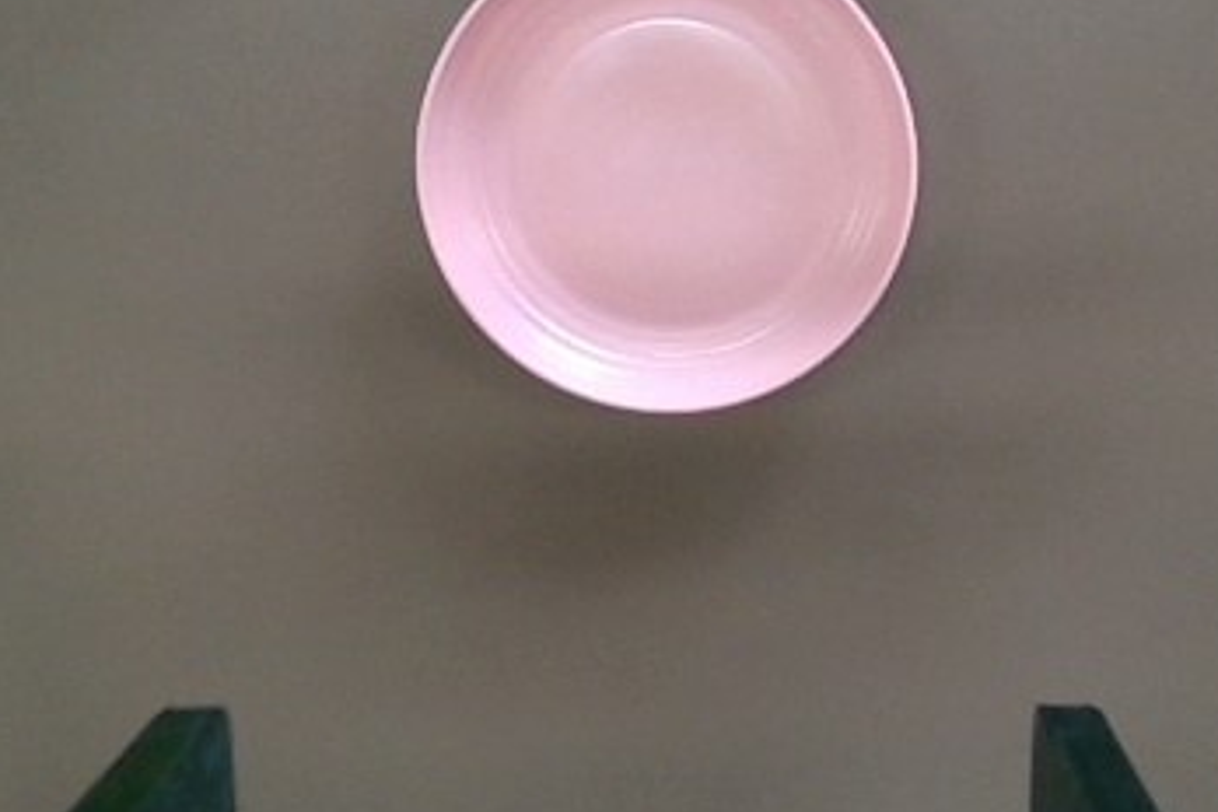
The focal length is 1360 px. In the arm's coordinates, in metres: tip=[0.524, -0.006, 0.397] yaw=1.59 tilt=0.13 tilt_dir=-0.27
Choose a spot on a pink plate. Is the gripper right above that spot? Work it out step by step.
Pink plate: at (666, 166)
Where the gripper would land: (731, 169)
Gap right in the picture: about -0.026 m
Gap up in the picture: about 0.001 m
Picture right, in the arm's axes = (cos(yaw), sin(yaw)) = (cos(1.59), sin(1.59)) = (-0.019, 1.000)
Picture up, in the arm's axes = (-sin(yaw), cos(yaw)) = (-1.000, -0.019)
Move = gap right * picture right + gap up * picture up = -0.026 * (-0.019, 1.000) + 0.001 * (-1.000, -0.019) = (-0.001, -0.026) m
Goal = tip + move = (0.524, -0.006) + (-0.001, -0.026) = (0.523, -0.032) m
Distance to move = sqrt((-0.001)^2 + (-0.026)^2) = 0.026 m
Lined up (within 0.02 m)? 0.026 >= 0.02, so no
